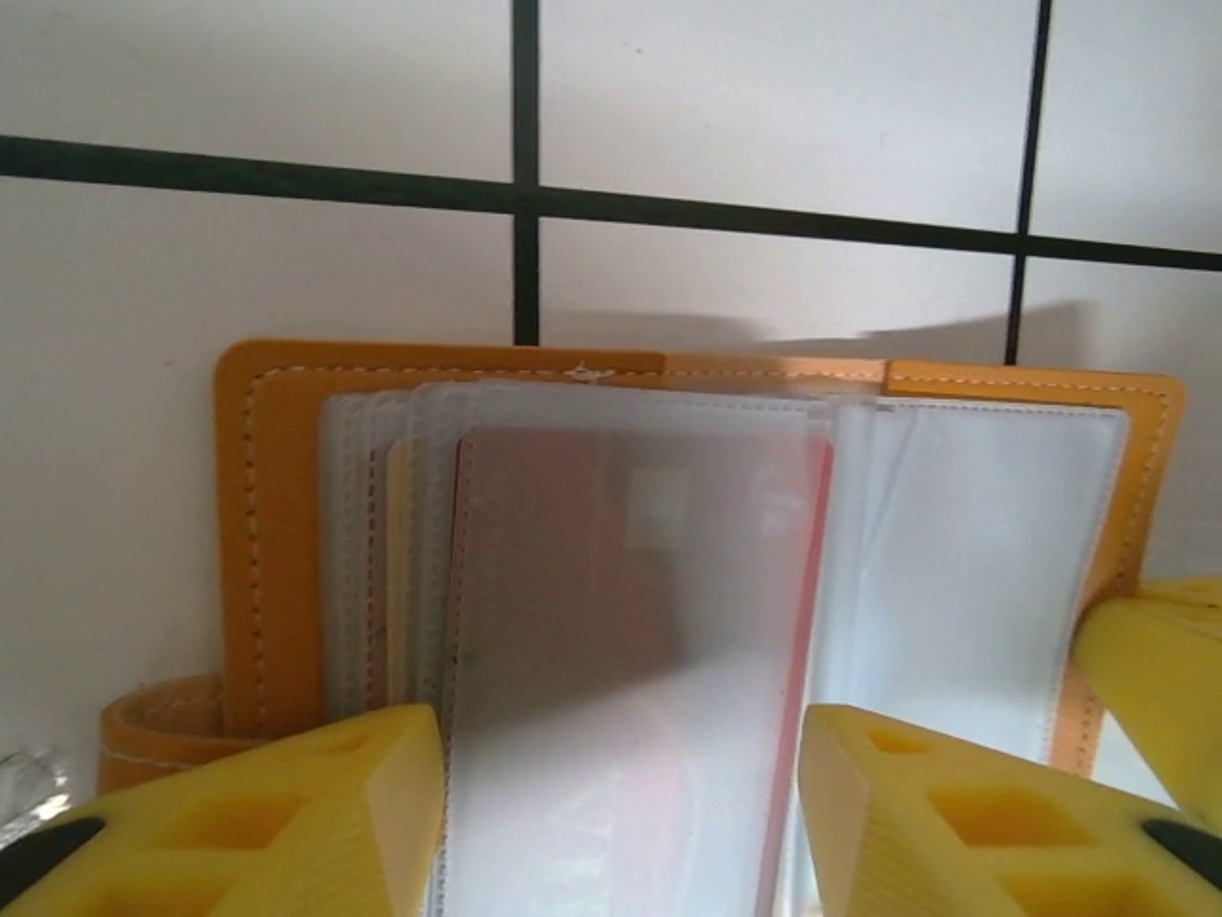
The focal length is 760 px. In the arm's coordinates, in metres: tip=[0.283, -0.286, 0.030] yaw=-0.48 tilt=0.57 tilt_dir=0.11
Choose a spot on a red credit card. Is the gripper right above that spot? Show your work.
Red credit card: at (631, 631)
Spot straight below the gripper: (595, 715)
Error right in the image ~ 0.004 m
Error up in the image ~ 0.011 m
Image right, in the arm's axes = (cos(yaw), sin(yaw)) = (cos(-0.48), sin(-0.48)) = (0.887, -0.462)
Image up, in the arm's axes = (-sin(yaw), cos(yaw)) = (0.462, 0.887)
Move = error right * image right + error up * image up = 0.004 * (0.887, -0.462) + 0.011 * (0.462, 0.887) = (0.009, 0.008) m
Target = tip + move = (0.283, -0.286) + (0.009, 0.008) = (0.292, -0.278) m
Length of the move = sqrt(0.009**2 + 0.008**2) = 0.012 m
Lined up (within 0.02 m)? 0.012 < 0.02, so yes
